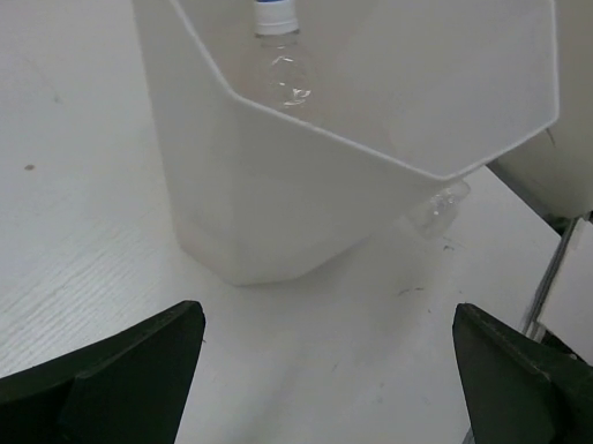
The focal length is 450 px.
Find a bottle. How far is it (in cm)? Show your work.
Position in the image: (279, 75)
Edges: (248, 66), (310, 59)
Size in pixels = √((310 − 248)² + (66 − 59)²) = 62 px
Actual size ≈ 4.8 cm
Distance from the camera = focal length × actual size / size in pixels = 450 × 4.8 / 62 = 34.8 cm
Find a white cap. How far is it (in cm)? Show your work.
Position in the image: (275, 12)
Edges: (255, 18), (295, 13)
Size in pixels = √((295 − 255)² + (18 − 13)²) = 40 px
Actual size ≈ 2.9 cm
Distance from the camera = focal length × actual size / size in pixels = 450 × 2.9 / 40 = 32.6 cm
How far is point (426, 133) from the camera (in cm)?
33.3
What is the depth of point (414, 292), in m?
0.498
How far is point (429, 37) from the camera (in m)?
0.315
